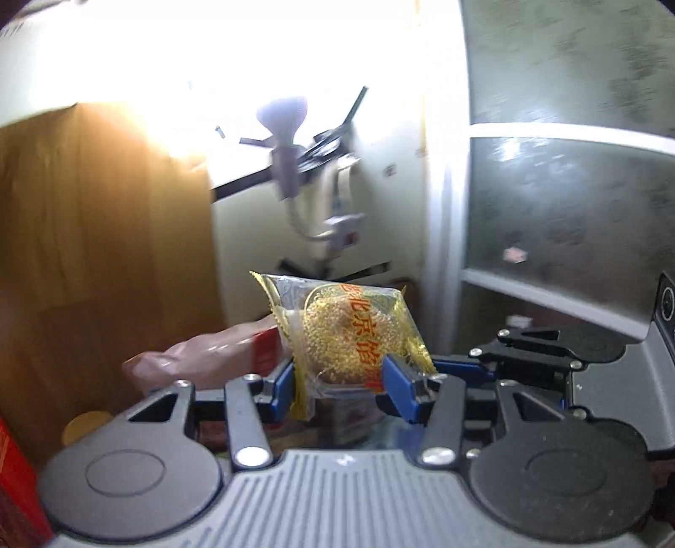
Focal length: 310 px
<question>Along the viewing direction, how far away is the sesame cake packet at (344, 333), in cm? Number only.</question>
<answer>14.8</answer>
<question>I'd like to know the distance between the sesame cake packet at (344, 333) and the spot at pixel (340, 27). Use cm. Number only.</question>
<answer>52.1</answer>
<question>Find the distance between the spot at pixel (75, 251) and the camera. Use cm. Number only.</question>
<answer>26.5</answer>
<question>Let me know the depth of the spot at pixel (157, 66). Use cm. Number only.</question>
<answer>26.4</answer>
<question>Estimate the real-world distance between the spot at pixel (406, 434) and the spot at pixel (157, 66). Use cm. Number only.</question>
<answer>64.7</answer>
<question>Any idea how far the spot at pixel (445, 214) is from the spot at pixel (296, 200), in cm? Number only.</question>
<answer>29.5</answer>
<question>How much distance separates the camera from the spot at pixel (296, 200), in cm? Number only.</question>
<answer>43.9</answer>
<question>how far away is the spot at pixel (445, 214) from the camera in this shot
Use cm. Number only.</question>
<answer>57.2</answer>
